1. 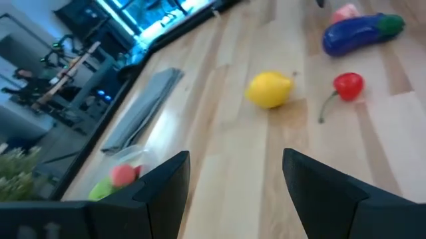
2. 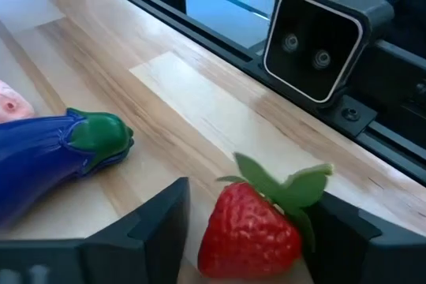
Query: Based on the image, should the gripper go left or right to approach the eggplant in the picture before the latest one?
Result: right
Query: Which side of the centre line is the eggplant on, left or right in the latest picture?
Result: left
